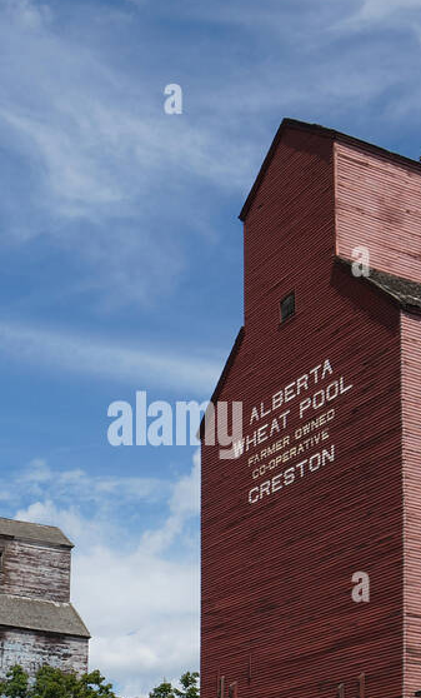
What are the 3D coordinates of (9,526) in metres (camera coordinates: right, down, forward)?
(-8.74, 7.66, 54.93)

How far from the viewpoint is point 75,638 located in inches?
2090

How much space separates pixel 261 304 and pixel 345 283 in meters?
3.99

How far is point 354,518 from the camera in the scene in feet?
84.5

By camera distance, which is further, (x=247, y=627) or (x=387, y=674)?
(x=247, y=627)

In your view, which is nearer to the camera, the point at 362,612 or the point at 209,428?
the point at 362,612

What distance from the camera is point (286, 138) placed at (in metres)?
31.8

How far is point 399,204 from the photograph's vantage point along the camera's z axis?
99.0ft

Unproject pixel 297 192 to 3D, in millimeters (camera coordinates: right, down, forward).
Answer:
(2063, -3676, 30940)

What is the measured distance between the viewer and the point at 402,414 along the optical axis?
24.9 m

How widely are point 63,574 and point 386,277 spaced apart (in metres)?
31.3

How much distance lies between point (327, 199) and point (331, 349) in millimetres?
3680

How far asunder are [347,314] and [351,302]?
28cm

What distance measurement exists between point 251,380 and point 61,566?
88.0 ft

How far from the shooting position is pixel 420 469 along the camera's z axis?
24701mm

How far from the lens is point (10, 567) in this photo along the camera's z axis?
53.5 metres

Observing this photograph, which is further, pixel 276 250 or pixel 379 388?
pixel 276 250

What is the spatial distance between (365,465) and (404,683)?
4.58m

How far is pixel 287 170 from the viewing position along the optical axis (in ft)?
104

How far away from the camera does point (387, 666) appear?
23748 millimetres

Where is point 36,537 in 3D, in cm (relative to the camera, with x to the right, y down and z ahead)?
(-758, 819, 5519)
